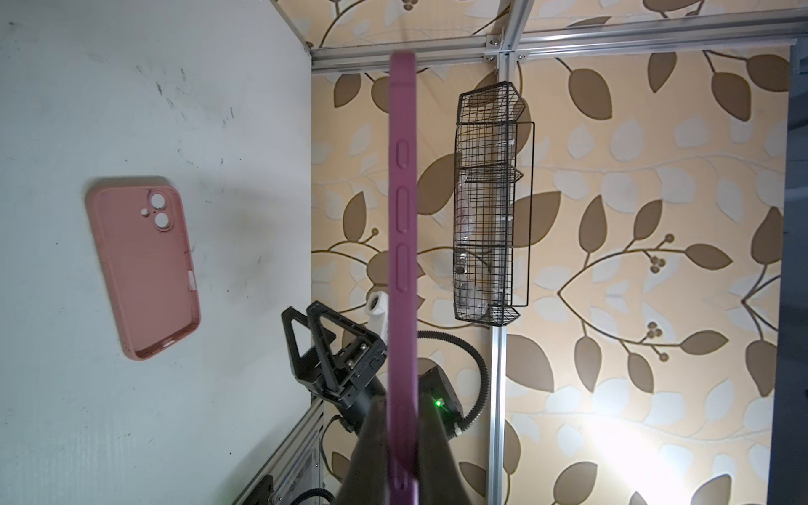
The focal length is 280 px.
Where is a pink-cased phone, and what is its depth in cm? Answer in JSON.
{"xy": [136, 214], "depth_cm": 26.0}
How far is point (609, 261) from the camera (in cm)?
57.9
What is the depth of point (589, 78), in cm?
57.3
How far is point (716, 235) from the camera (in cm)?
55.3
